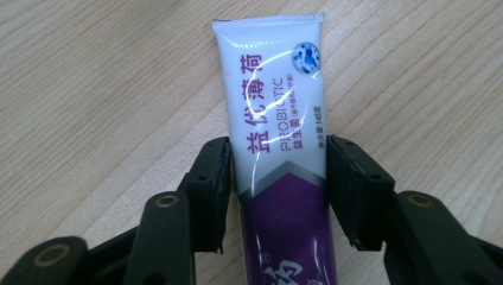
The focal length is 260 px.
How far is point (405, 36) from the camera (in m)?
0.111
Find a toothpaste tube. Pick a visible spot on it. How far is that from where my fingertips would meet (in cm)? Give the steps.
Where the fingertips would meet: pixel (273, 159), depth ≈ 11.4 cm
Toothpaste tube: pixel (267, 45), depth ≈ 10.1 cm
Forward = object depth - fingertip depth = 10.1 - 11.4 = -1.3 cm
Right of the fingertips ≈ -0.3 cm
Down from the fingertips ≈ -4.5 cm
Total distance = √(forward² + right² + down²) = √((-1.3)² + (-0.3)² + (-4.5)²) = 4.7 cm
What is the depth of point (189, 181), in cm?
6.9
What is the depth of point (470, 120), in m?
0.109
